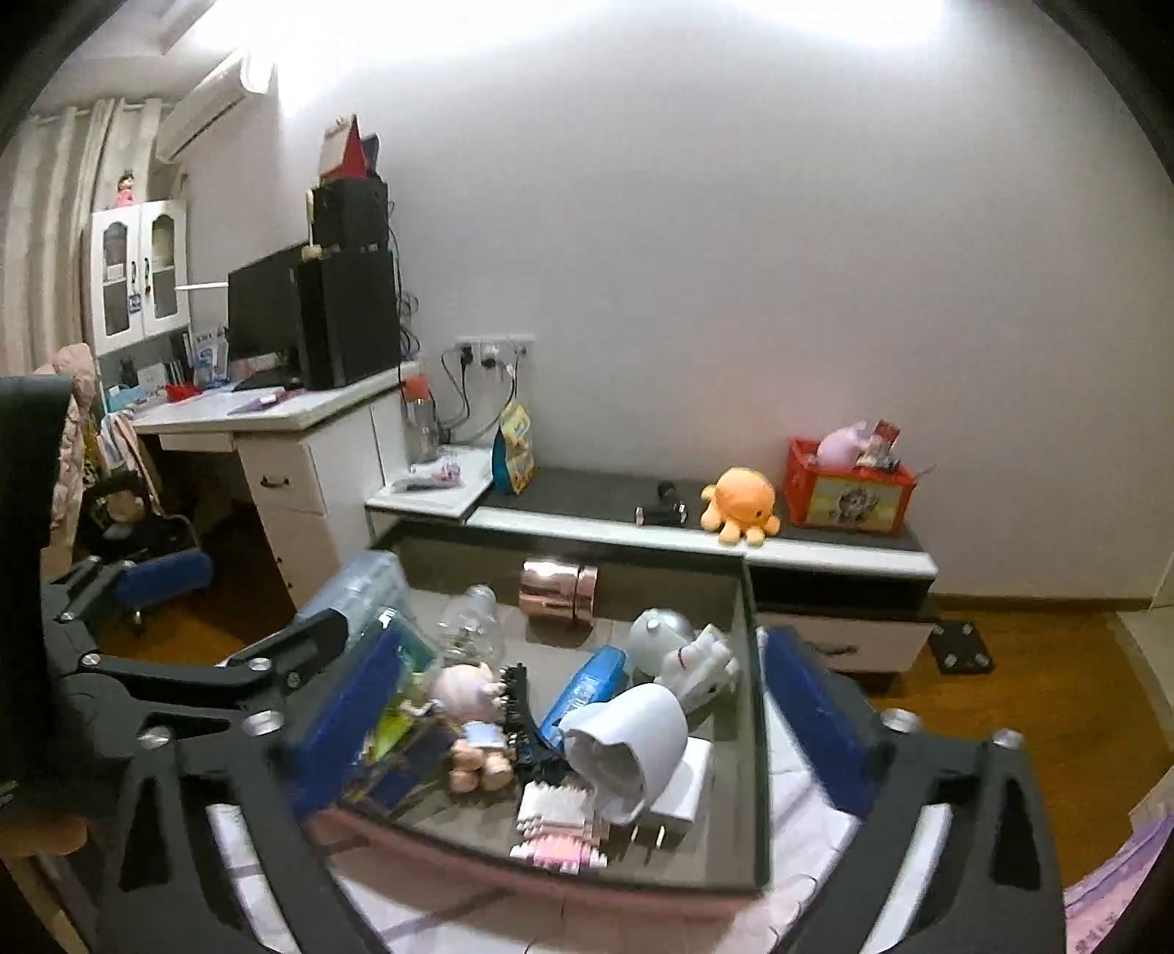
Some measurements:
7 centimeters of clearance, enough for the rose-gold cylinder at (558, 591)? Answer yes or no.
yes
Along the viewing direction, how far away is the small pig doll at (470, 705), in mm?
That's 214 millimeters.
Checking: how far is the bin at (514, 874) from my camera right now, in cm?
Estimated at 13.1 centimeters.
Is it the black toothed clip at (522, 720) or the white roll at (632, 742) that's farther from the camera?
Looks like the black toothed clip.
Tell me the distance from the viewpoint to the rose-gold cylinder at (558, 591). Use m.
Looks like 0.304 meters.
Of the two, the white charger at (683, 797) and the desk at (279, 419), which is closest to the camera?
The white charger is closer.
